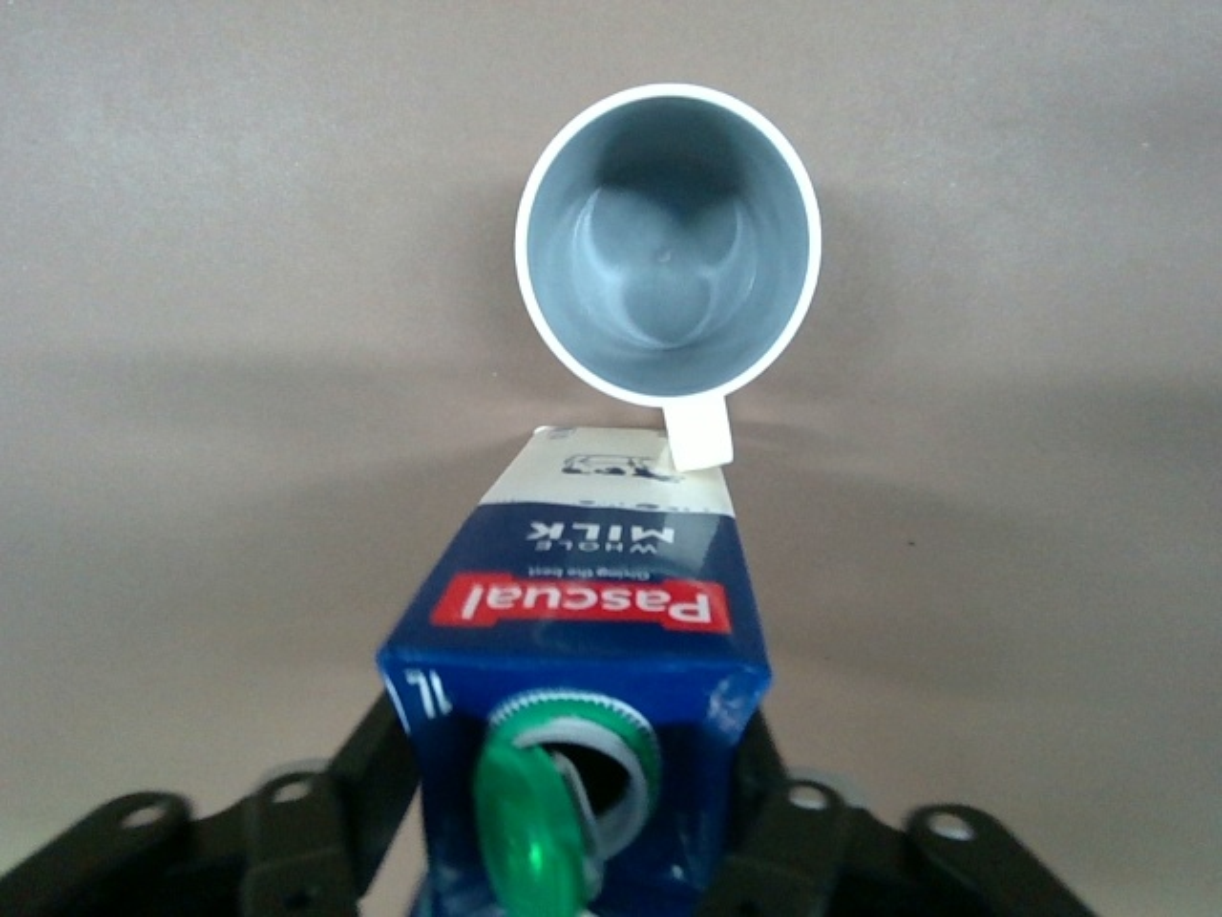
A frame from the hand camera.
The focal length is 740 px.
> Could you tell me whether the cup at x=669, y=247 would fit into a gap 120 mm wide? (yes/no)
yes
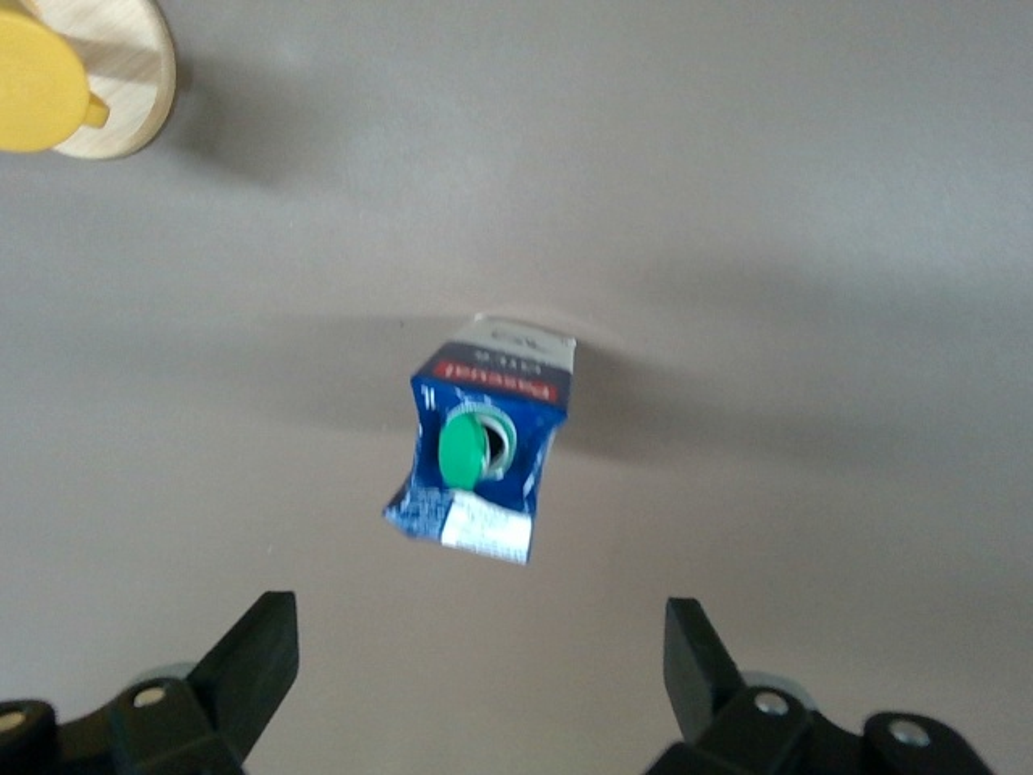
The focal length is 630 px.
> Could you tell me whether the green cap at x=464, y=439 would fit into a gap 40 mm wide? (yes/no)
yes
